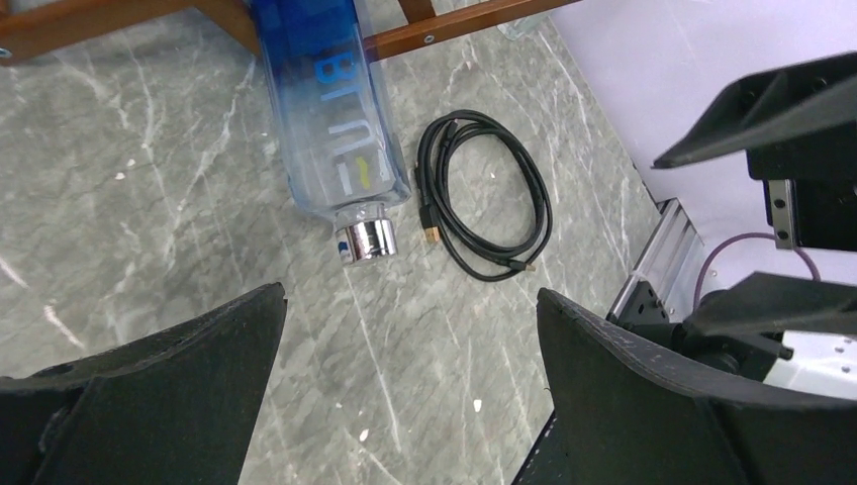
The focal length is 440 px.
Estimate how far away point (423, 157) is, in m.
0.38
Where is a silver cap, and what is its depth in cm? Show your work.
Position in the image: (367, 237)
Opposite edges: (338, 246), (393, 235)
Size in the image = sqrt((393 - 338)**2 + (246 - 235)**2) = 56 px
Physical size ~ 3.2 cm
Distance = focal length * physical size / size in the image = 440 * 3.2 / 56 = 25.1 cm
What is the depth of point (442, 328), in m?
0.36
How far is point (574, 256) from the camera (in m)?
0.49
